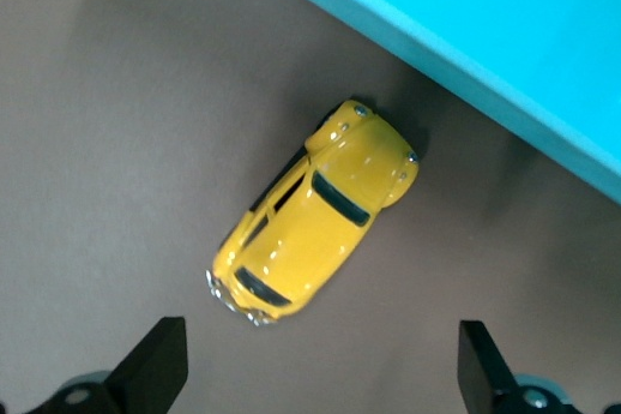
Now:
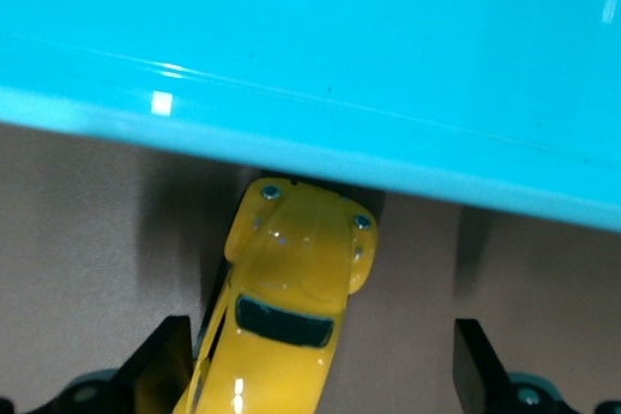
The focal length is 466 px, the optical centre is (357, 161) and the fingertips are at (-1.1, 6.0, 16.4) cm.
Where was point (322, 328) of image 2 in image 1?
[362, 215]
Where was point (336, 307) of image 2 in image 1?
[374, 206]
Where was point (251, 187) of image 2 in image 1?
[346, 103]
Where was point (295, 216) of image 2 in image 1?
[372, 133]
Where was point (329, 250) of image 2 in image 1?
[386, 164]
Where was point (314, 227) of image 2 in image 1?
[382, 145]
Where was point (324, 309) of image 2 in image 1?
[367, 203]
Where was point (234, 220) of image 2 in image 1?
[325, 121]
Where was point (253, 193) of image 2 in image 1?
[348, 107]
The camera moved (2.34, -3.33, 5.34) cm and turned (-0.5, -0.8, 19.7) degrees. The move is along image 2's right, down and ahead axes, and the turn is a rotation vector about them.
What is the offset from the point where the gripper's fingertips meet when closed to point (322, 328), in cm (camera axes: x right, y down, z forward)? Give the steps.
Same point in image 1: (362, 215)
Lens distortion: small
Without the rotation = (362, 215) rotated by (0.5, 0.8, -19.7) degrees = (386, 205)
Disparity in y = 205 - 328 = -123 px
Pixels from centre = 205 - 161 = 44 px
Depth = (focal length × move down - pixels from centre × move ahead) / disparity = (466 × (-3.33) - 44 × 5.34) / (-123) = (-1551.78 - 234.96) / (-123) = -1786.74 / (-123) = 14.5 cm
Right of the camera = (x - centre x) × depth / focal length = (322 - 357) × 14.5 / 466 = -1.1 cm
Down from the camera = (y - centre y) × depth / focal length = (328 - 161) × 14.5 / 466 = 5.2 cm
Offset = (right, down, depth) - fingertips = (-1.1, 5.2, 14.5) - (-1.1, 6.0, 16.4) = (0.0, -0.8, -1.9) cm
If I closed now, would that point be between the fingertips? yes
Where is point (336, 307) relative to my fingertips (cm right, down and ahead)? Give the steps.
Same point in image 1: (374, 206)
Lens distortion: small
Without the rotation = (374, 206) rotated by (0.5, 0.8, -19.7) degrees = (394, 193)
Disparity in y = 193 - 307 = -114 px
Pixels from centre = 193 - 161 = 32 px
Depth = (focal length × move down - pixels from centre × move ahead) / disparity = (466 × (-3.33) - 32 × 5.34) / (-114) = (-1551.78 - 170.88) / (-114) = -1722.66 / (-114) = 15.1 cm
Right of the camera = (x - centre x) × depth / focal length = (336 - 357) × 15.1 / 466 = -0.7 cm
Down from the camera = (y - centre y) × depth / focal length = (307 - 161) × 15.1 / 466 = 4.7 cm
Offset = (right, down, depth) - fingertips = (-0.7, 4.7, 15.1) - (-1.1, 6.0, 16.4) = (0.4, -1.3, -1.3) cm
If I closed now, would that point be between the fingertips? maybe
